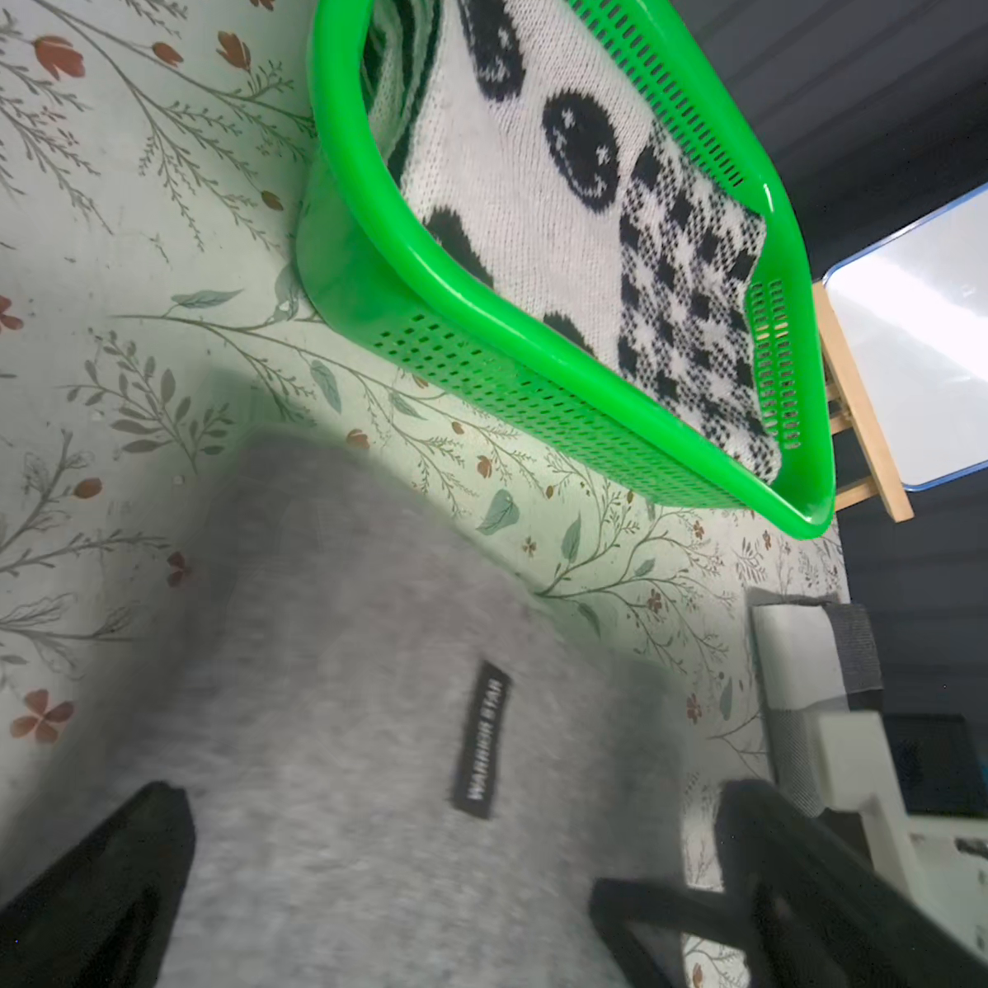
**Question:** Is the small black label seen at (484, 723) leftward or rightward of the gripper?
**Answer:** right

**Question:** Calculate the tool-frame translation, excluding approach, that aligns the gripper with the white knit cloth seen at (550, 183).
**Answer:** 2.1 inches right and 3.6 inches up

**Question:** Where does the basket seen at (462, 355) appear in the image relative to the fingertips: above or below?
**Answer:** above

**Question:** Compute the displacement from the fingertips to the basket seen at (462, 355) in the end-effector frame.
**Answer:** 0.2 inches right, 1.3 inches up and 6.4 inches forward

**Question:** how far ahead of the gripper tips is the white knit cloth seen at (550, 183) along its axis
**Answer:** 10.2 inches

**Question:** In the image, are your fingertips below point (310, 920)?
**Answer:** no

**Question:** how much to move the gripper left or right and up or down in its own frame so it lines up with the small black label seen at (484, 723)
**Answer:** 0.5 inches right and 2.9 inches down

